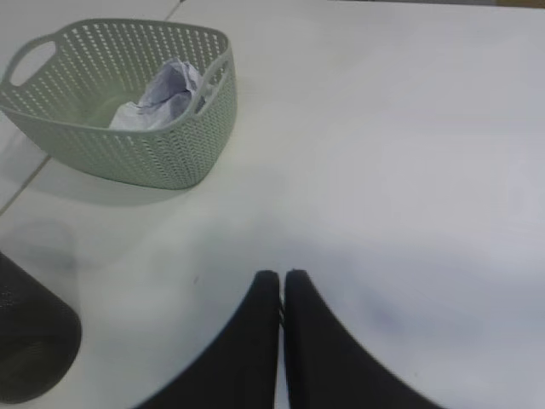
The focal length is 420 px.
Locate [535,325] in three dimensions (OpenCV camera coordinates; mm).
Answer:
(182, 95, 293)

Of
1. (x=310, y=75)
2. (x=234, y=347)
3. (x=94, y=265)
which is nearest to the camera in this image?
(x=234, y=347)

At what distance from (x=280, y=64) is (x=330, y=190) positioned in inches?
8.48

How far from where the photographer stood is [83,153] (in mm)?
393

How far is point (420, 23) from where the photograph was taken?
54.3 cm

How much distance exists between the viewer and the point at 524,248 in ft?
1.084

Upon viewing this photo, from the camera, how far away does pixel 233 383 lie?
0.068 m

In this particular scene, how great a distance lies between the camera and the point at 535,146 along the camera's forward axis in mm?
392

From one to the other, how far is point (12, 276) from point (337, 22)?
486 mm

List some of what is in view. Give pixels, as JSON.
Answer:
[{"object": "black mesh cylinder pen holder", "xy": [31, 349]}]

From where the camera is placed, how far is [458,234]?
34.5 cm

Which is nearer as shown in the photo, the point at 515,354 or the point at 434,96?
the point at 515,354

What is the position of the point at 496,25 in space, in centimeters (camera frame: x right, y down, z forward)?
(27.3, -20.1, 51.7)

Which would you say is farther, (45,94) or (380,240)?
(45,94)

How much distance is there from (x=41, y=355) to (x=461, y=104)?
0.437 meters

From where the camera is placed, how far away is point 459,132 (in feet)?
1.364

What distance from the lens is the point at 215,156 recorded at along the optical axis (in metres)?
0.422

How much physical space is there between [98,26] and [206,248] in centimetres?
28.9
